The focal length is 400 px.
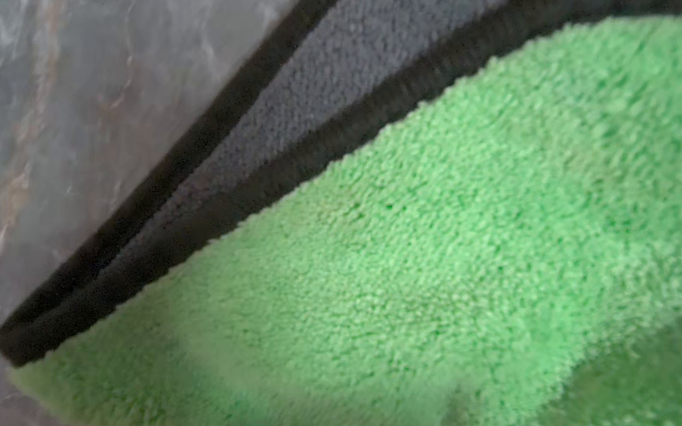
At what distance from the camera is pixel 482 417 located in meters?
0.075

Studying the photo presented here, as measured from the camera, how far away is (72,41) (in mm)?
118

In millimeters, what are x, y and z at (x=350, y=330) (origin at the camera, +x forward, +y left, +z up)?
(77, -2, -22)

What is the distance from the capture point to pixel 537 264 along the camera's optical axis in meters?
0.068

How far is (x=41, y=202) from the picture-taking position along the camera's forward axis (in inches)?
5.11

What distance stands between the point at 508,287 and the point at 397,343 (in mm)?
22

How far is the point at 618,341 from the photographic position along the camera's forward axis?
0.220 ft

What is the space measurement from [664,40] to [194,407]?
0.349ft

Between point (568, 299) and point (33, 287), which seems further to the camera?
point (33, 287)

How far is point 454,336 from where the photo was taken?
0.238 feet

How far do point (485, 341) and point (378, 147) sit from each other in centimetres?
3.8

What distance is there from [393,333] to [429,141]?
0.034 metres

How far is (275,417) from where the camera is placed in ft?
0.276

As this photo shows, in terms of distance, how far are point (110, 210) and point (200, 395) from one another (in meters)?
0.066

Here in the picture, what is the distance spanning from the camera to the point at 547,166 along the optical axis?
0.066 metres

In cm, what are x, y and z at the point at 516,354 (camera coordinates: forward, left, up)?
(7.1, -3.2, -2.4)

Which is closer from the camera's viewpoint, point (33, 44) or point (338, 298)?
point (338, 298)

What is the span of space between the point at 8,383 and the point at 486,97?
0.185m

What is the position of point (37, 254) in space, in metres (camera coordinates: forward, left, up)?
(0.133, 0.102, -0.013)

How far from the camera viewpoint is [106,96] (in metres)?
0.118

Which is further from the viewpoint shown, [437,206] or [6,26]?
[6,26]
